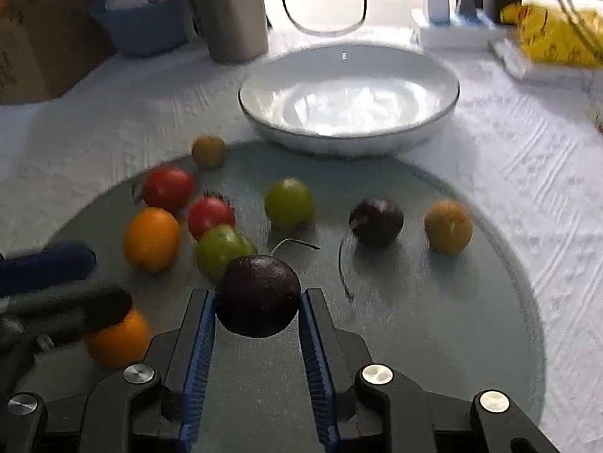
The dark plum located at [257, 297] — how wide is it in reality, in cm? About 2.6 cm.
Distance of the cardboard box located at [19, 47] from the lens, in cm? About 40.4 cm.
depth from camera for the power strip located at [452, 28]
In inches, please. About 14.3 in.
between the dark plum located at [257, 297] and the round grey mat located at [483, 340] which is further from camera The round grey mat.
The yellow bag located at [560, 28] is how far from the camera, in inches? About 10.1 in.
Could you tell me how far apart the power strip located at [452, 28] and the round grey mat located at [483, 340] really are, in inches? About 13.7 in.
